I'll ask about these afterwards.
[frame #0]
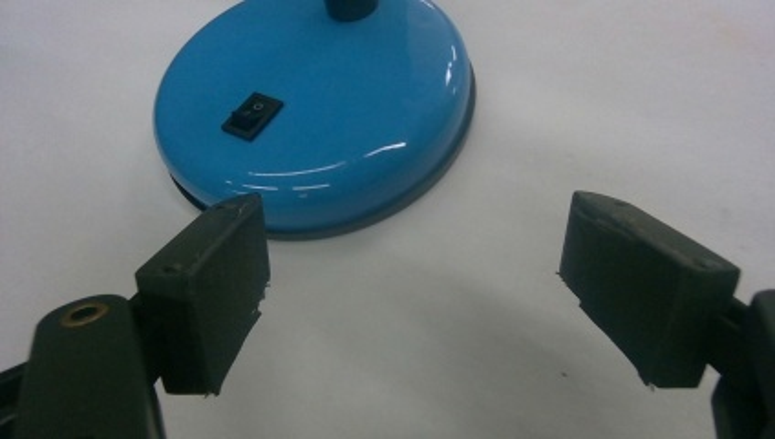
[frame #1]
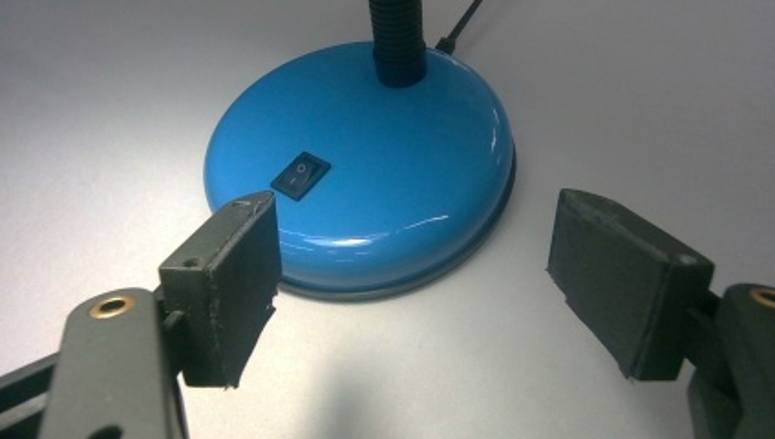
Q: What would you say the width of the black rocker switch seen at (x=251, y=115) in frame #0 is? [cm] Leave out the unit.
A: 2.0
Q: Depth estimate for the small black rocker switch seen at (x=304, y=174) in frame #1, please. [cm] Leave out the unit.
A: 16.0
